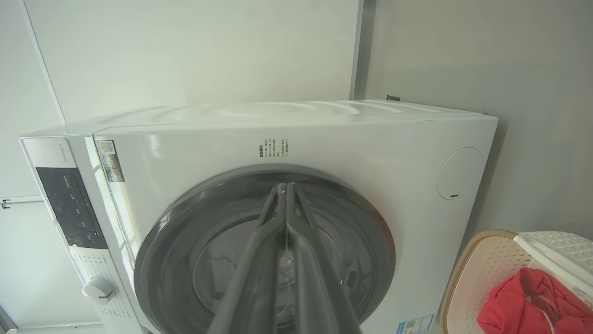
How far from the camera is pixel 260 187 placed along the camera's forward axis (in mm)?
375

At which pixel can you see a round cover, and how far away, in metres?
(459, 173), 0.455 metres

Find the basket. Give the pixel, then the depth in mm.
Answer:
(468, 278), 411 mm

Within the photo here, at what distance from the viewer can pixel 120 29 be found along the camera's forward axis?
2.395 ft

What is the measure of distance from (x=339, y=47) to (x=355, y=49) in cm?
6.5

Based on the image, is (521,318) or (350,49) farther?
(350,49)

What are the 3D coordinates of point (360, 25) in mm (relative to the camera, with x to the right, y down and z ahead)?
(243, -605, 851)

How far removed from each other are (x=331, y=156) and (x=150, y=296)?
1.398 feet

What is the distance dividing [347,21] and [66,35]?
97.4 centimetres

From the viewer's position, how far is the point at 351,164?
411 millimetres

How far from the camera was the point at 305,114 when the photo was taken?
0.470 m

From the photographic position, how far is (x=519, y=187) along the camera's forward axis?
1.374ft

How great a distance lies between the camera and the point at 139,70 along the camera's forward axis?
788 millimetres

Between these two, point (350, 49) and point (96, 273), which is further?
point (350, 49)

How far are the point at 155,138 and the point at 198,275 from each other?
277 mm

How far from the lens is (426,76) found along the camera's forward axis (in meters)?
0.644

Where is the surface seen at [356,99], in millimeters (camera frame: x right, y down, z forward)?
(254, -367, 974)

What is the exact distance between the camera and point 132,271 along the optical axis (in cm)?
45.7

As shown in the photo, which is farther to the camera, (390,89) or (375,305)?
(390,89)
